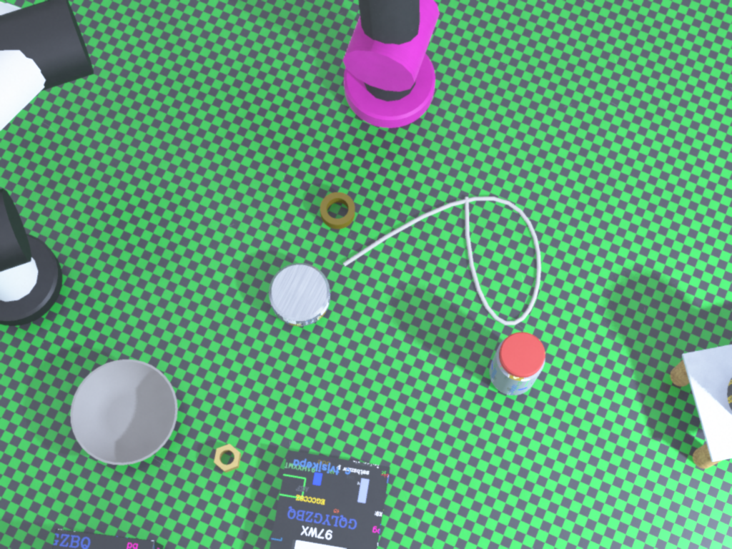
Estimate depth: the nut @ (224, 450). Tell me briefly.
The z-distance from the camera to the nut @ (224, 450) is 1.63 meters.
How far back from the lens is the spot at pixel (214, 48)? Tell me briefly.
Seen from the camera, the spot at pixel (214, 48) lies at a depth of 1.83 meters.
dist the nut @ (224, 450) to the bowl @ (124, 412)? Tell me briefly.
The 3D distance between the nut @ (224, 450) and the bowl @ (124, 412) comes to 0.15 meters.
